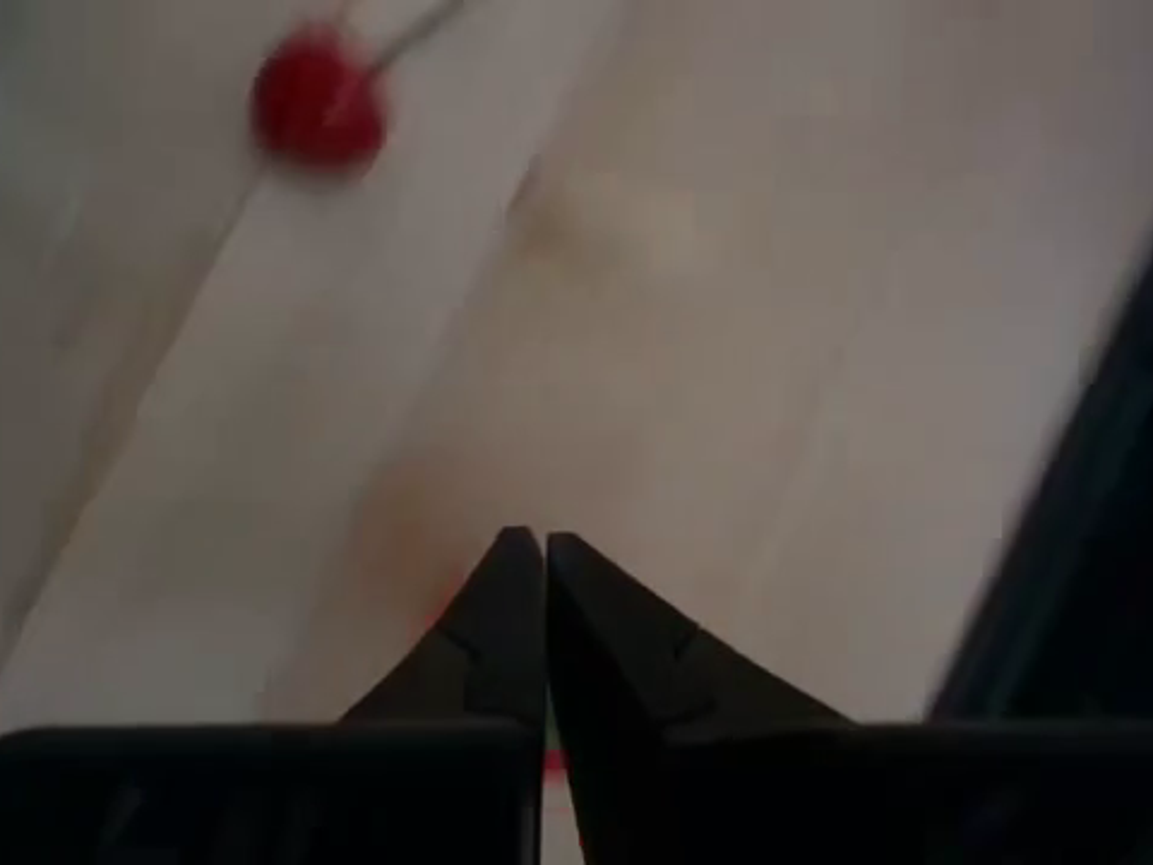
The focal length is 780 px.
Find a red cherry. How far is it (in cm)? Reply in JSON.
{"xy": [315, 99], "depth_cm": 14.6}
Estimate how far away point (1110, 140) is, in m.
0.205
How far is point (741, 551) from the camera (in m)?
0.189
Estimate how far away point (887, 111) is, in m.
0.189
